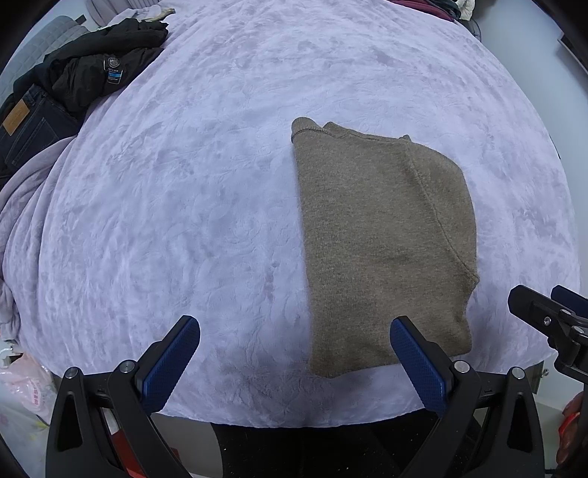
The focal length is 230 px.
[request] Estimate how far from the lens the point at (447, 173) is. Measure in millimeters. Roughly is fine. Tell me briefly.
[reply] Close to 270 millimeters.
[request] Please estimate how far the point at (300, 263) lies from the point at (282, 314). Measure in millimeters. Roughly is fine. Answer in a sentence.
[reply] I'd say 61 millimeters.
[request] Can you estimate how far the point at (453, 284) is from the point at (389, 211)? Measure in millimeters. Roughly is fine. Tell me briefly.
[reply] Roughly 124 millimeters.
[request] Check whether the distance from the camera to the point at (453, 284) exceeds 100 millimeters. Reply YES or NO.
[reply] YES
[request] Using depth, how far is the point at (447, 173) from the point at (436, 128)? Measure in millimeters. Roughly is fine. Tell me briefly.
[reply] Best guess: 93 millimeters.
[request] Which object, the point at (436, 128) or the point at (325, 253), has more distance to the camera? Answer in a sentence.
[reply] The farther one is the point at (436, 128).
